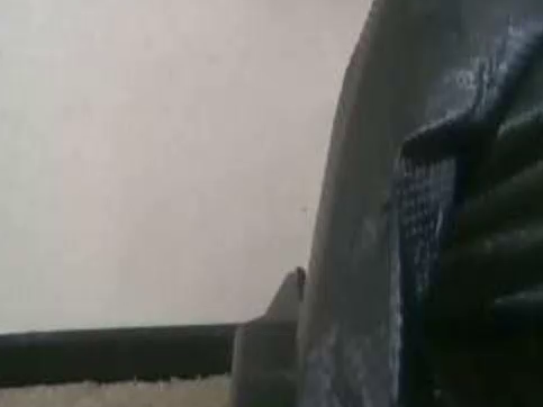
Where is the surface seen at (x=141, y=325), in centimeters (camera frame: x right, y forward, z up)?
(-13.4, 56.7, -9.6)

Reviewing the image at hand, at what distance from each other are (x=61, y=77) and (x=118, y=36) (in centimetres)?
5.1

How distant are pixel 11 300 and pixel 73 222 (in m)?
0.096

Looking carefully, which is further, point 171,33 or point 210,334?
point 210,334

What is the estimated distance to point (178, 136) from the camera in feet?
1.560

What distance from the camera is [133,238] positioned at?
1.691 feet

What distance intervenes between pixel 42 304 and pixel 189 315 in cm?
14.4

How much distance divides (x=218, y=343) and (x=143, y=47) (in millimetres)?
260

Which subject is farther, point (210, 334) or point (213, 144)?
point (210, 334)

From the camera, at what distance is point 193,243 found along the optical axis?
0.531 meters

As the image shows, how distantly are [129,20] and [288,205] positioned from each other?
7.62 inches

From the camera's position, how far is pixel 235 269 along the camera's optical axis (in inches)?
21.89

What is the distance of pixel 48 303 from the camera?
53.2 cm

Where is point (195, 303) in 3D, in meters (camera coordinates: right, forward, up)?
(-0.078, 0.566, -0.078)

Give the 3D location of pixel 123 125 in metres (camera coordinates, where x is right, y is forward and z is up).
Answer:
(-0.122, 0.460, 0.047)

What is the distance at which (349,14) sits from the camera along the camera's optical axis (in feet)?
1.485

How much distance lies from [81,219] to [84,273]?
4.9 centimetres

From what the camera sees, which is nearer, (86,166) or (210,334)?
(86,166)

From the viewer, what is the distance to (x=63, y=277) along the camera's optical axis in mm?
521

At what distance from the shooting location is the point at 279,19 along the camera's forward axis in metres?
0.444

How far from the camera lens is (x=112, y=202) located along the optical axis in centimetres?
49.3
